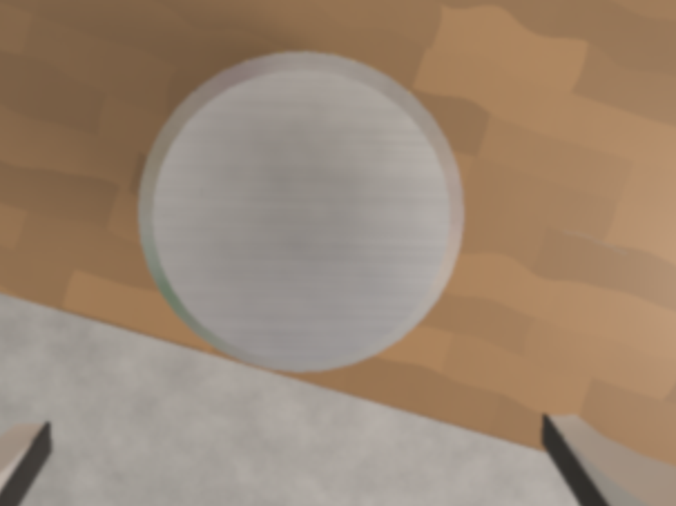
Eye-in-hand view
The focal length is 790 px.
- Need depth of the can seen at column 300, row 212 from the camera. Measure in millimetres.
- 174 mm
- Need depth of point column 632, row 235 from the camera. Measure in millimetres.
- 293 mm
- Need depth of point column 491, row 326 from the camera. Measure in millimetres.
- 298 mm
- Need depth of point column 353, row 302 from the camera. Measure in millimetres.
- 179 mm
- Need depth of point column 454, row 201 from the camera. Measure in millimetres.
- 176 mm
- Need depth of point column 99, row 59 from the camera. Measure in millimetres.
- 270 mm
